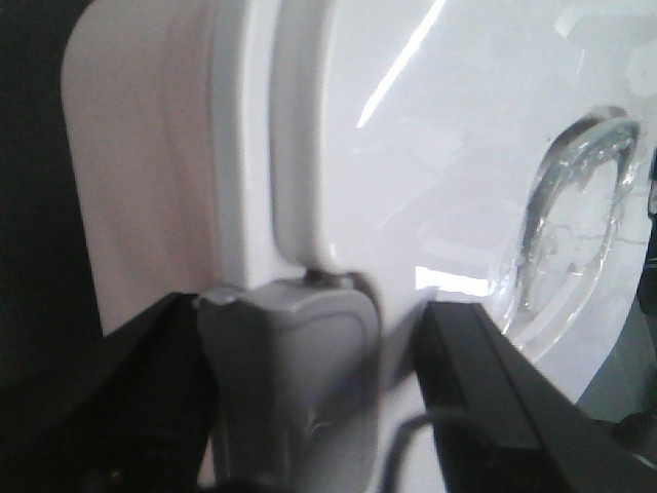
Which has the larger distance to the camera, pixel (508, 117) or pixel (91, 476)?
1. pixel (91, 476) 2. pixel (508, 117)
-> 2.
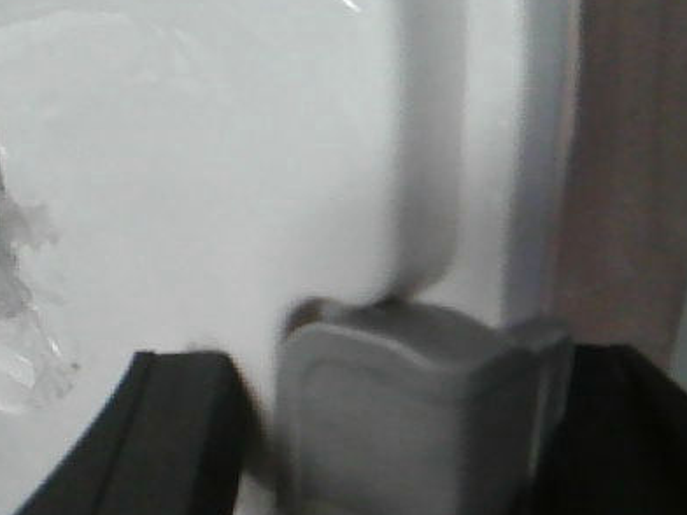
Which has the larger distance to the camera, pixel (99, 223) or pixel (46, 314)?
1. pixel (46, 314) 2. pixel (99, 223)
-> 1.
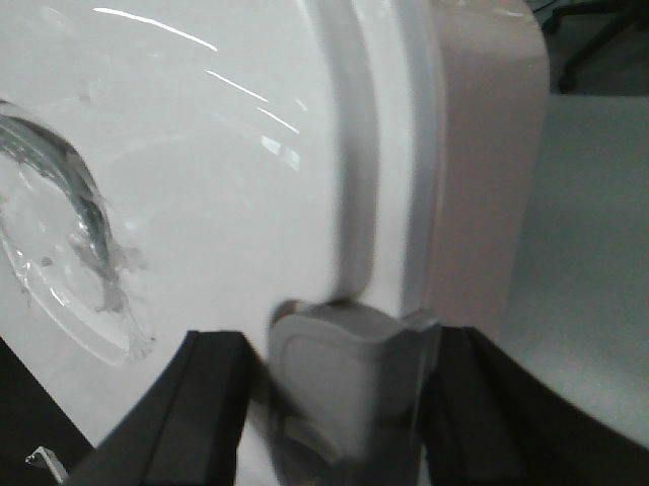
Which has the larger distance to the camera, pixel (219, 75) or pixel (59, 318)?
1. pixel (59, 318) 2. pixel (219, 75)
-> 1.
